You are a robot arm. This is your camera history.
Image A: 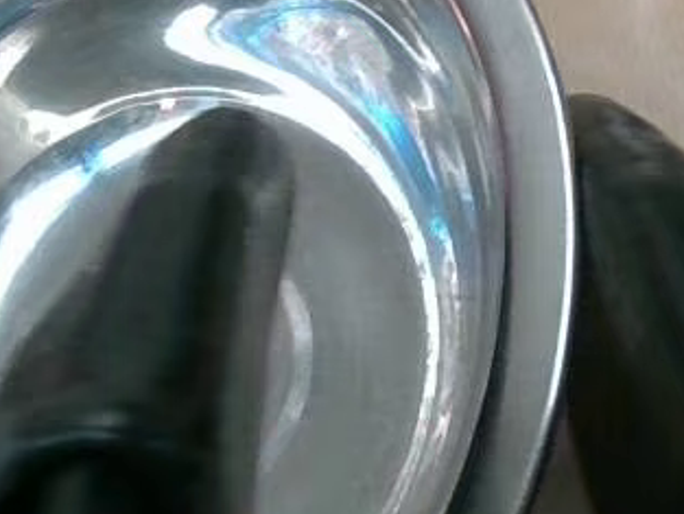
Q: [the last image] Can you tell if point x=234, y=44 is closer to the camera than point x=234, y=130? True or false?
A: False
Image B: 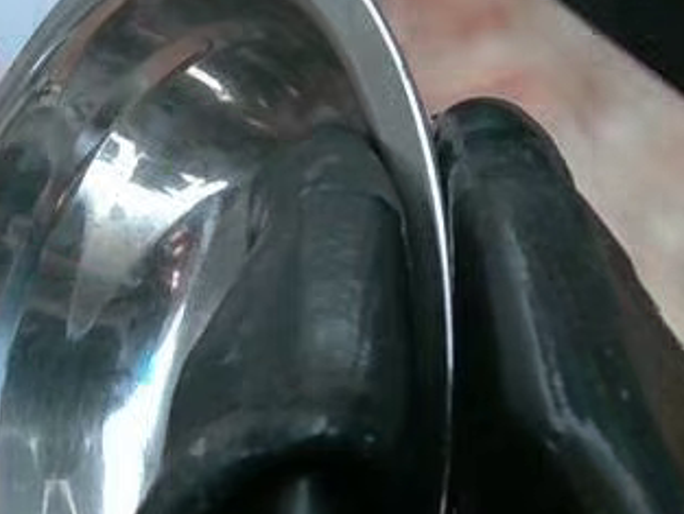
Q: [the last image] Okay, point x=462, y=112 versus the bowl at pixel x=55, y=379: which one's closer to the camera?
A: Point x=462, y=112
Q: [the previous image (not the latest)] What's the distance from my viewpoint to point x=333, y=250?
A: 13.0 cm
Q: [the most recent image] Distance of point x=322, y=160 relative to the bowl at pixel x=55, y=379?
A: 12.8 cm
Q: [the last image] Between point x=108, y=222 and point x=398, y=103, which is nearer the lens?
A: Point x=398, y=103
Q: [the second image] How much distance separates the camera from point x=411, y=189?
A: 7.8 cm
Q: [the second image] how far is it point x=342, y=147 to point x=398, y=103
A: 0.8 cm
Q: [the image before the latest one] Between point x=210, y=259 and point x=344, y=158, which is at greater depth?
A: Point x=344, y=158
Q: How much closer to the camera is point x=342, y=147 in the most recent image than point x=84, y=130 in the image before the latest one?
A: 7.7 cm
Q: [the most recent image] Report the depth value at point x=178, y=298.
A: 17.6 cm
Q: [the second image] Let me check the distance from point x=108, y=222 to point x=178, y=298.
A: 2.3 cm
